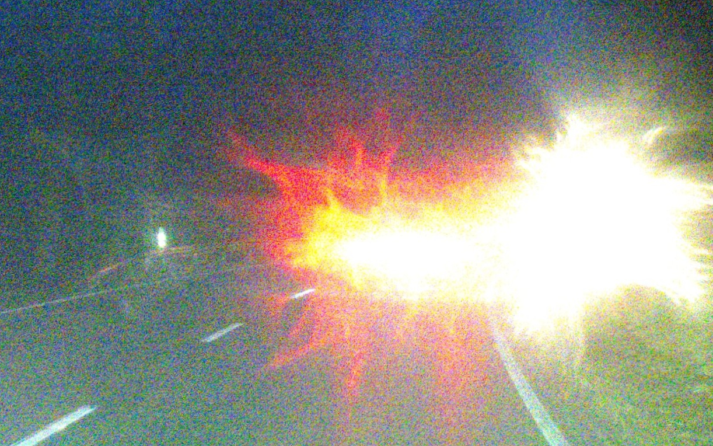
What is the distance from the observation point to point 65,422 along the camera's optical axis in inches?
547

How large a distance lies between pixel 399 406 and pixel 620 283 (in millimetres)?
17003

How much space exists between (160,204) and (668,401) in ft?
149

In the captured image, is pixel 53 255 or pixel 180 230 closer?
pixel 180 230

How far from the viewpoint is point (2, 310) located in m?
28.0

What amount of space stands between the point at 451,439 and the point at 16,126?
4213 centimetres

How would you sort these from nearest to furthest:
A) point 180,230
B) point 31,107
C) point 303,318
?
point 303,318
point 180,230
point 31,107

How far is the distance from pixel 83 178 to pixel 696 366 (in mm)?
38474

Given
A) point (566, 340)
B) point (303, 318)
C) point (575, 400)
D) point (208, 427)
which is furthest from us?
point (303, 318)

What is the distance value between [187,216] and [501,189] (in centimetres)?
2114

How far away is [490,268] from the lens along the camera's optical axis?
1111 inches

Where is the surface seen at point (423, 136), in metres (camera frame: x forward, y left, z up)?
(28.25, -0.94, 1.22)

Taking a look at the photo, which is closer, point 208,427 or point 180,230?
point 208,427

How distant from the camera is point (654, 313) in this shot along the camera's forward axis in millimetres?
22893

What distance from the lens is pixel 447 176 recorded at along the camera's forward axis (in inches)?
1111

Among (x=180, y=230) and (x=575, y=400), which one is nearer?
(x=575, y=400)

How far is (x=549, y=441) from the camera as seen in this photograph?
1319 centimetres

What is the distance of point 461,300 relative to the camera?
1112 inches

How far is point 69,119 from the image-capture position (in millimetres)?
54217

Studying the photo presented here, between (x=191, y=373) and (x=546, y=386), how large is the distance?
10.7 feet

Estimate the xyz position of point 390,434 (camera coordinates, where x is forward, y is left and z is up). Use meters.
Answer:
(13.57, -0.23, -1.42)

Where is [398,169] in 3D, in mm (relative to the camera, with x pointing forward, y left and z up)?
(28230, -586, 757)

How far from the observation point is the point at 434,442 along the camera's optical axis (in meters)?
12.9
